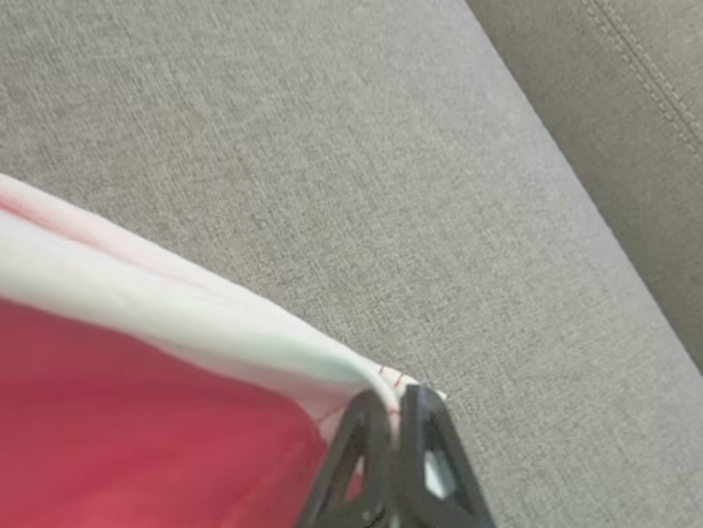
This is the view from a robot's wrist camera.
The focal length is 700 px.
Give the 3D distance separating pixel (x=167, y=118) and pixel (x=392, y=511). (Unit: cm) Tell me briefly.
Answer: 15.5 centimetres or so.
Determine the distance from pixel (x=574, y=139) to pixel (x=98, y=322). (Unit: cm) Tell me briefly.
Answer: approx 34.1 centimetres
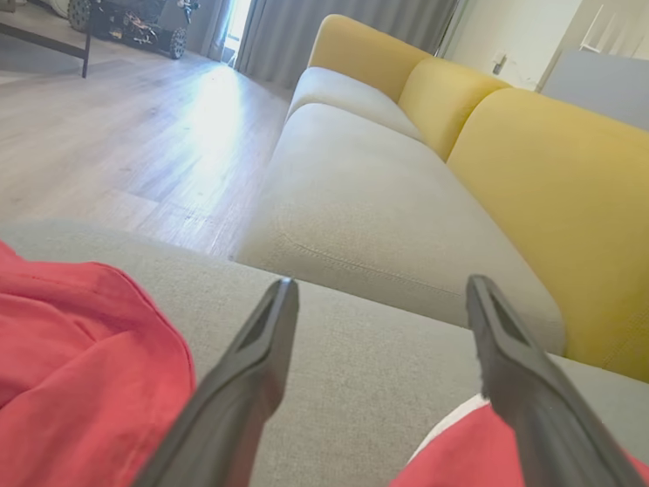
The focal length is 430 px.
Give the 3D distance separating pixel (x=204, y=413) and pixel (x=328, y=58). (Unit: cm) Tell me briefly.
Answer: 296.5 centimetres or so.
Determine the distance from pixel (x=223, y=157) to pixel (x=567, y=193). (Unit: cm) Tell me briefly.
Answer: approx 130.6 centimetres
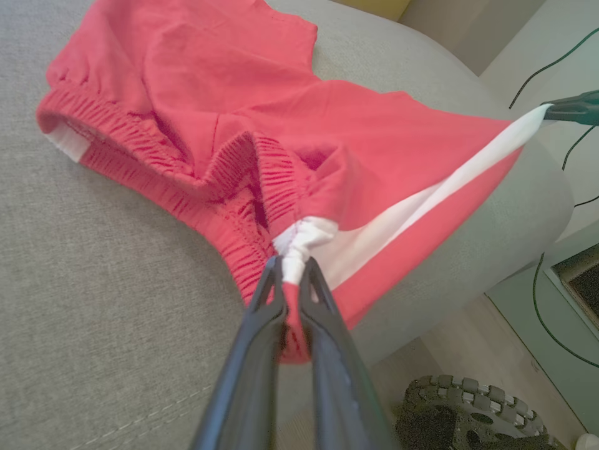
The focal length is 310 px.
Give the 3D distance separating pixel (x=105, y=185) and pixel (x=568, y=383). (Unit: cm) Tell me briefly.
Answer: 102.3 centimetres or so.
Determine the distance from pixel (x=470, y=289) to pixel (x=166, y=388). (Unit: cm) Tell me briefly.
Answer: approx 28.7 centimetres
